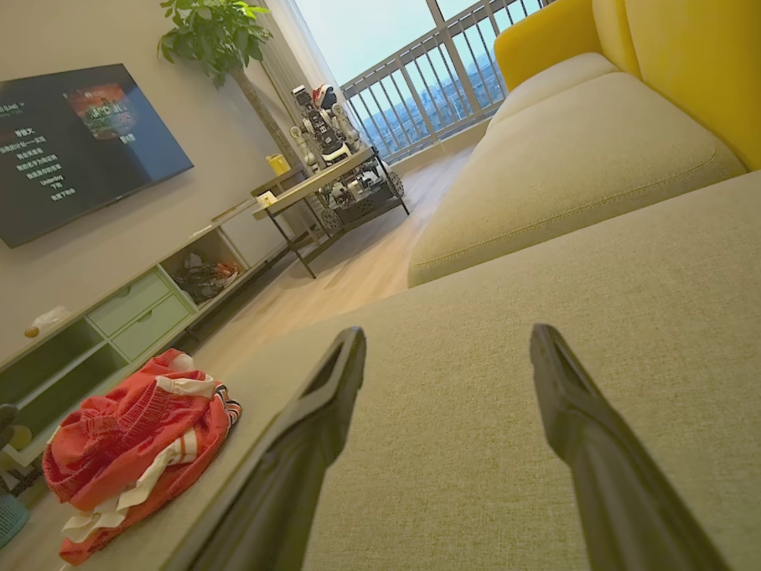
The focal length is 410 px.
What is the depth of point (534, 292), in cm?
38.2
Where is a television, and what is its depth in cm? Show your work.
Position in the image: (47, 147)
Opposite edges: (17, 79), (80, 217)
Size in the image = √((80 − 17)² + (217 − 79)²) = 152 px
Physical size ≈ 79.1 cm
Depth = focal length × physical size / size in the image = 410 × 79.1 / 152 = 213.4 cm
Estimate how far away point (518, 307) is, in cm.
37.1
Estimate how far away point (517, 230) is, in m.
0.681
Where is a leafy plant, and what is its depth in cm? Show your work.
Position in the image: (214, 18)
Opposite edges: (163, 57), (249, 3)
Size in the image = √((249 − 163)² + (57 − 3)²) = 102 px
Physical size ≈ 78.0 cm
Depth = focal length × physical size / size in the image = 410 × 78.0 / 102 = 313.5 cm
